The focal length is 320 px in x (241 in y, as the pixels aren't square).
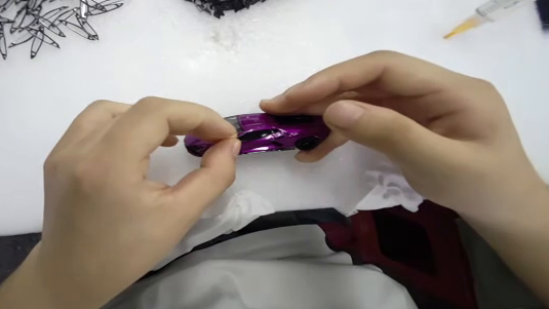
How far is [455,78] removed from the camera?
5.41 inches

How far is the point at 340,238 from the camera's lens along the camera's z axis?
39.1cm

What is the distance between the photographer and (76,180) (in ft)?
0.32

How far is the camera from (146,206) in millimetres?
117

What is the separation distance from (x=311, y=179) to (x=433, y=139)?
0.09 meters

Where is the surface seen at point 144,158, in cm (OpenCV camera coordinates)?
(-4.6, 0.2, 10.8)

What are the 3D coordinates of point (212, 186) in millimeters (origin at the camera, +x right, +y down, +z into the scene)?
(-27, 18, 139)

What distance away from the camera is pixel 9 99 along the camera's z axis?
0.511ft

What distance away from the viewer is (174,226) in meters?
0.13

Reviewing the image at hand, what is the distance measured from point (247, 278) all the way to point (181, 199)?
201 millimetres

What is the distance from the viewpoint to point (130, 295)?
267 mm

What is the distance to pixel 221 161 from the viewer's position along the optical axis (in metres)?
0.14

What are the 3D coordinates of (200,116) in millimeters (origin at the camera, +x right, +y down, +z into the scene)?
(-29, -19, 121)

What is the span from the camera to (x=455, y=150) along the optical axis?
0.13m

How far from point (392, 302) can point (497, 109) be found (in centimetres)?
27.3
